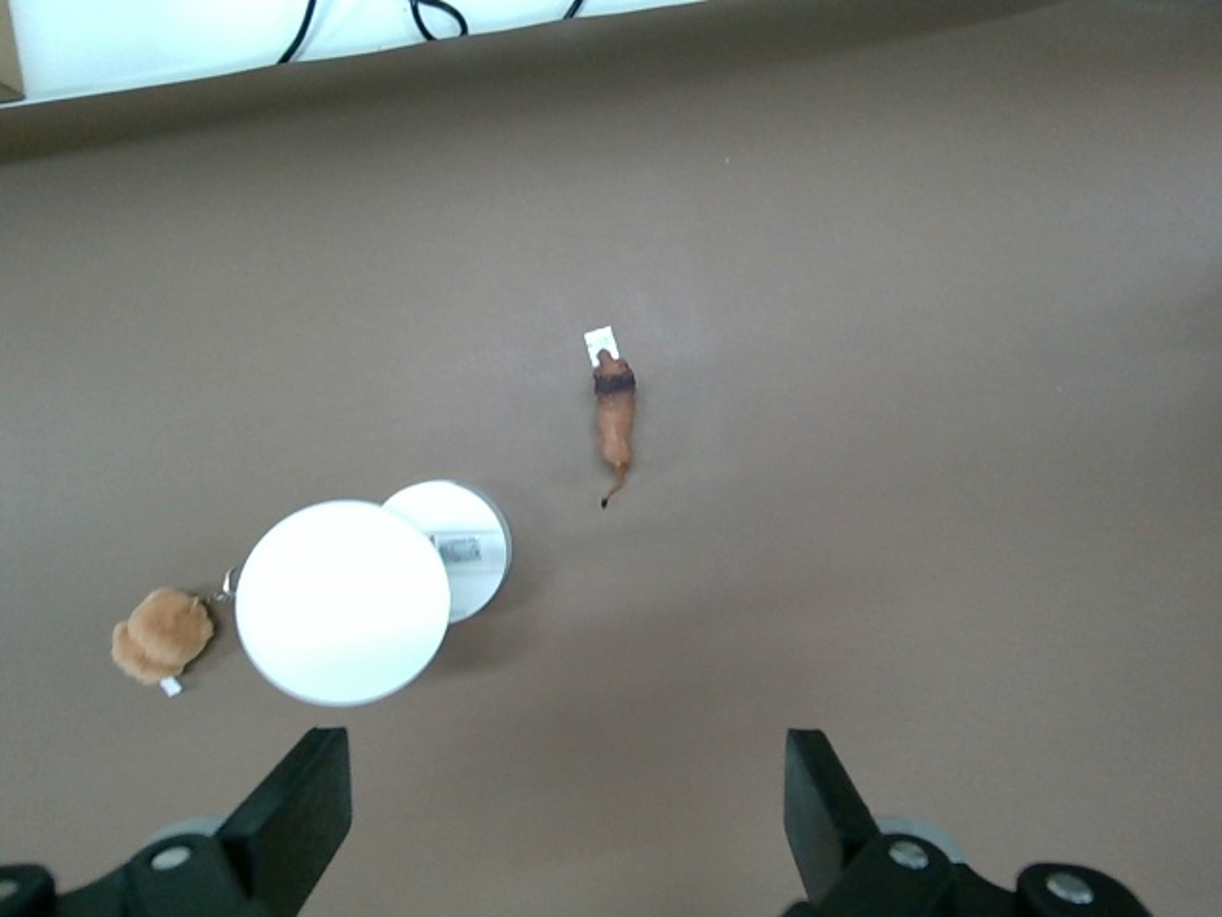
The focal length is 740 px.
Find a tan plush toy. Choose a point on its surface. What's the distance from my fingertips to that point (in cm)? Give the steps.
Where the fingertips would meet: at (570, 746), depth ≈ 16.4 cm
Tan plush toy: at (167, 631), depth ≈ 60.3 cm
Ahead = object depth - fingertip depth = 60.3 - 16.4 = 43.9 cm
Right of the fingertips ≈ -35.9 cm
Down from the fingertips ≈ 7.3 cm
Straight-line distance = √(ahead² + right² + down²) = √(43.9² + (-35.9)² + 7.3²) = 57.2 cm
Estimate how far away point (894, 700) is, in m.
0.654
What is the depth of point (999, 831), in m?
0.658
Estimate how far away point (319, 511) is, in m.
0.418
